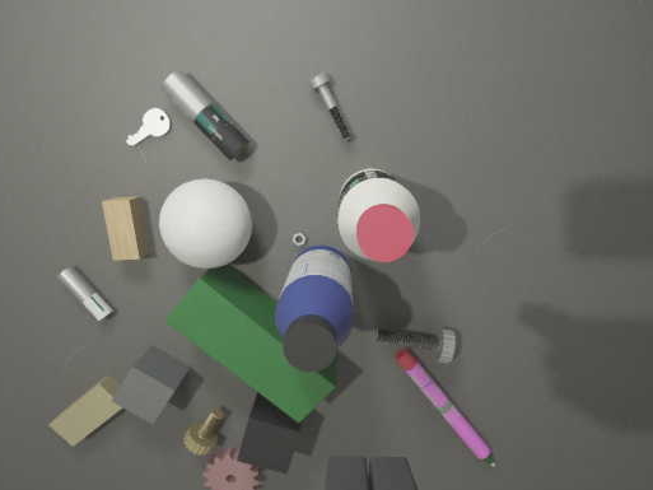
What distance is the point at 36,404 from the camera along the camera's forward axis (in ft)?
1.375

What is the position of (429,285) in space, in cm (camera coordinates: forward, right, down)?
(37.7, 8.8, 3.5)

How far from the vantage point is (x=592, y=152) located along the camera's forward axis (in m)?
0.346

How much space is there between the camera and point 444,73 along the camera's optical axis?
0.337m

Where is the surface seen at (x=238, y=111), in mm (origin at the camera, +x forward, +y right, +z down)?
(349, -68, -102)

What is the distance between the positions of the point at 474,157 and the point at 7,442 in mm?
508

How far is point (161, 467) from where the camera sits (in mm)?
432

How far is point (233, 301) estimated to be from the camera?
333 millimetres

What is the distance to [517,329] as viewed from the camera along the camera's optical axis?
0.383 metres

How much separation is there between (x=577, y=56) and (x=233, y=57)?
9.95 inches

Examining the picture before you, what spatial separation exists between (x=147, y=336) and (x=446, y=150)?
0.990ft

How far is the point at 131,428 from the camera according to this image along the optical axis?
16.61 inches

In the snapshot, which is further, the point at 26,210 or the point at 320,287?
the point at 26,210

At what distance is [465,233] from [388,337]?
0.107 metres

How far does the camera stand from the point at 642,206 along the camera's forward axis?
1.164ft

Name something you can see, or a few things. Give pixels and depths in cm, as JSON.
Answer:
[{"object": "bottle", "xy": [381, 220], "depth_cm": 23.7}, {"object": "block", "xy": [248, 340], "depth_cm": 33.2}, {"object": "bolt", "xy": [435, 343], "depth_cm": 36.9}, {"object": "battery", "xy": [204, 115], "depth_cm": 33.0}, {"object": "ball", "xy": [205, 223], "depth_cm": 30.4}]
